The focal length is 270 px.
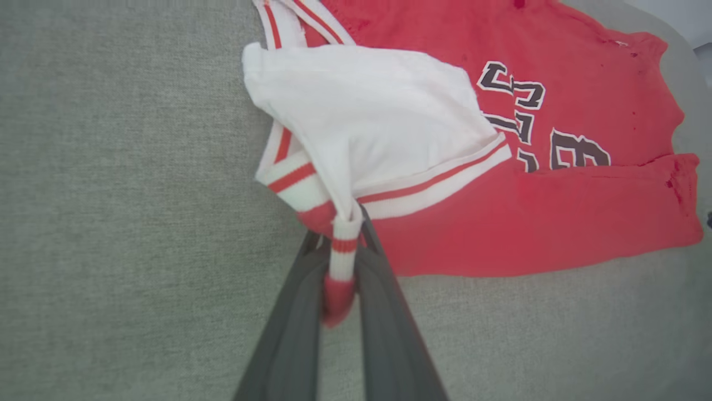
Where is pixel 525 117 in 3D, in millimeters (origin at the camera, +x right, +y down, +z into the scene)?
(133, -57, 209)

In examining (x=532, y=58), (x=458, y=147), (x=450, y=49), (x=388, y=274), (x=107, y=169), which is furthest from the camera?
(x=532, y=58)

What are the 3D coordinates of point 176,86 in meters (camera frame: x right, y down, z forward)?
(-0.093, -0.054, 0.140)

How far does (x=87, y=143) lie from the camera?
0.124 m

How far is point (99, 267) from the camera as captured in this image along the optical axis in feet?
0.383

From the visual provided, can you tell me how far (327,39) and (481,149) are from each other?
11.6cm

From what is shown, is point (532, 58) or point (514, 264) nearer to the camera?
point (514, 264)

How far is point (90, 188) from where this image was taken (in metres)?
0.121

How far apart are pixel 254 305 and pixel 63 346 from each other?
0.262ft

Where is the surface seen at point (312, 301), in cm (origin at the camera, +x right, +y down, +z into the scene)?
(-1.0, 2.6, 6.5)

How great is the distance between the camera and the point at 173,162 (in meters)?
0.133

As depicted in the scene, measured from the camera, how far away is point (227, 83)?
148 mm

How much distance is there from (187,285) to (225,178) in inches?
2.11

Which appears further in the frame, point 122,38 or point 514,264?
point 514,264

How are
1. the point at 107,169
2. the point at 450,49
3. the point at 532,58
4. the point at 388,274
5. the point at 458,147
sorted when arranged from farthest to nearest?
the point at 532,58, the point at 450,49, the point at 458,147, the point at 107,169, the point at 388,274

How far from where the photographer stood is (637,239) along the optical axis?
0.234 meters

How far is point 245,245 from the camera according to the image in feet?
0.449

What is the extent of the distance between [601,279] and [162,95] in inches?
13.18

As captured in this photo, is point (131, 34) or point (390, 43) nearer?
point (131, 34)

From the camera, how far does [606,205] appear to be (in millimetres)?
220

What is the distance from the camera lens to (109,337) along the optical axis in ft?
0.373

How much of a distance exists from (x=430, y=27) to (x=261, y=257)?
0.190m

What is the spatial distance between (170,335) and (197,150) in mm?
88
